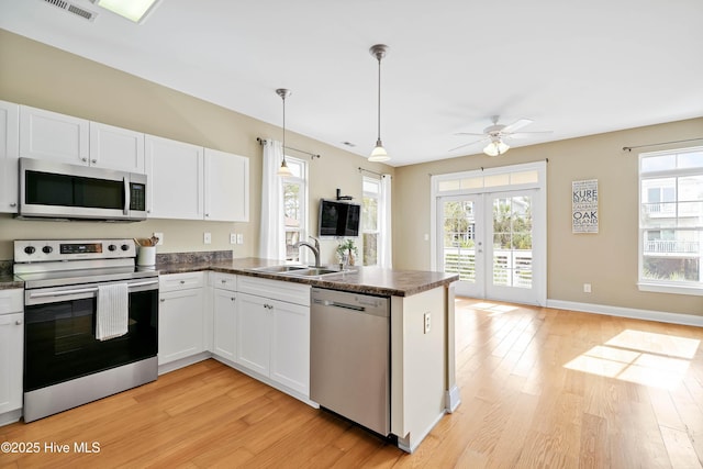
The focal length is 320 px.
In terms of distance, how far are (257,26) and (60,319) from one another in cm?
245

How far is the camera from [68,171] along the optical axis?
7.79 ft

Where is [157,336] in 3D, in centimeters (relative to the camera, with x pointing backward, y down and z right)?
(-264, 84, -159)

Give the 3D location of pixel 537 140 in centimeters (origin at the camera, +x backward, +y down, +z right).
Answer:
(-515, -151, 298)

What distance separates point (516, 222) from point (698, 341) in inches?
103

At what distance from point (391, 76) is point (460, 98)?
0.95 meters

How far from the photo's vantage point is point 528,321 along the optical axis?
442cm

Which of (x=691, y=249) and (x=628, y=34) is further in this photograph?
(x=691, y=249)

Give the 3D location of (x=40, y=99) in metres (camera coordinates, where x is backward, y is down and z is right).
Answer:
(-2.54, -1.07, -2.46)

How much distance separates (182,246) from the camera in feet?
11.2

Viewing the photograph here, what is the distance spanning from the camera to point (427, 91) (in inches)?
135

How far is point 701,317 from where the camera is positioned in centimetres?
416

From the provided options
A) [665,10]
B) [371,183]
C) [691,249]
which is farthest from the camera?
[371,183]

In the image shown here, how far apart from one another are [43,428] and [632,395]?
4038 mm

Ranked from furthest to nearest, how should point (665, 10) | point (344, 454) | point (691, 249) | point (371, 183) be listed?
point (371, 183) > point (691, 249) > point (665, 10) > point (344, 454)

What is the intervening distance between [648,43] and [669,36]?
0.39ft

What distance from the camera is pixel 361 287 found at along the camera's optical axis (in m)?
1.86

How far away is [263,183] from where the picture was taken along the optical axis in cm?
412

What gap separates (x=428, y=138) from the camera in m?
5.05

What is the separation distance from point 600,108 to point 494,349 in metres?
3.13

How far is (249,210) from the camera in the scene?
4031 millimetres

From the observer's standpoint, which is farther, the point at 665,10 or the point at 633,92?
the point at 633,92
